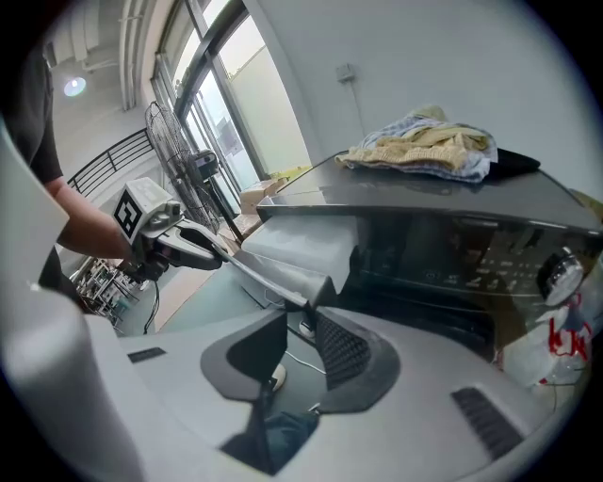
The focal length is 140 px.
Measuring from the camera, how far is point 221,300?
1.21m

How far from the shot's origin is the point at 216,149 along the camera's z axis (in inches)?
58.65

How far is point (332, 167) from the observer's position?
0.32m

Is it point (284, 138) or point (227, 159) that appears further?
point (227, 159)

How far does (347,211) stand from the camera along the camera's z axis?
0.488 ft

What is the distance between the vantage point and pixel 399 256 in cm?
13.9

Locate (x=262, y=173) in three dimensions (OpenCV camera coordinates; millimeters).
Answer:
(-458, -736, 1443)

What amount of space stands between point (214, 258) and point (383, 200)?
234 mm

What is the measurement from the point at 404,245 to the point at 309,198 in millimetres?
137

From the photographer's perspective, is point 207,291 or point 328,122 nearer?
point 328,122

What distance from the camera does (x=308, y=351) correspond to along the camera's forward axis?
2.171ft

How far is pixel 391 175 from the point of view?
169 millimetres

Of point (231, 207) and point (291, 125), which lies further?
point (231, 207)

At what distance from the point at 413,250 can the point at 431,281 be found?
51mm

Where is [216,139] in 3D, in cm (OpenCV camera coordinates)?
(-112.7, -129.3, 141.5)

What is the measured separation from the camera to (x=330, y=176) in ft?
0.84

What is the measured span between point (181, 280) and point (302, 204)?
8.016 feet
